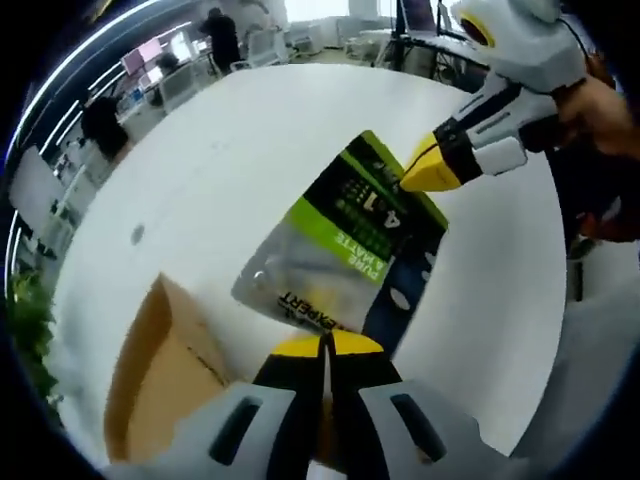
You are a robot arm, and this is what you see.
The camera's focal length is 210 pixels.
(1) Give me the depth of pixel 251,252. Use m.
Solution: 0.207 metres
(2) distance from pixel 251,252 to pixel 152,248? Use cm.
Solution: 18.0 centimetres
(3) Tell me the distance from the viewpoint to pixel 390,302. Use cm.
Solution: 14.7 centimetres
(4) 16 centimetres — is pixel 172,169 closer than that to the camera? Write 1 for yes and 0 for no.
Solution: 0
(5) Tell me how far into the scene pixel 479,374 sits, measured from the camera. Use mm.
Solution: 120 millimetres
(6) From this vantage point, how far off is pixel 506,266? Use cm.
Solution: 16.1 centimetres
